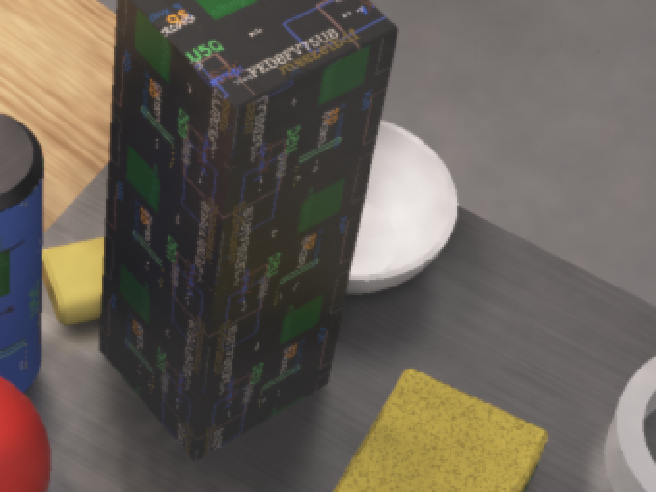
1. Between the spot at (174,257) and the box at (236,178), how far is it? I need it in inches.
2.8 inches
2. Please tell me the depth of the box at (236,178) as seen from the camera. I need it in inches.
28.7 inches
3. camera to the spot at (373,182) distance pls
I need it in inches.
37.8 inches
4. Do you think the spot at (87,211) or the spot at (2,143) is closer to the camera?
the spot at (2,143)
5. What's farther from the viewpoint: the spot at (560,176) or the spot at (408,411)?
the spot at (560,176)
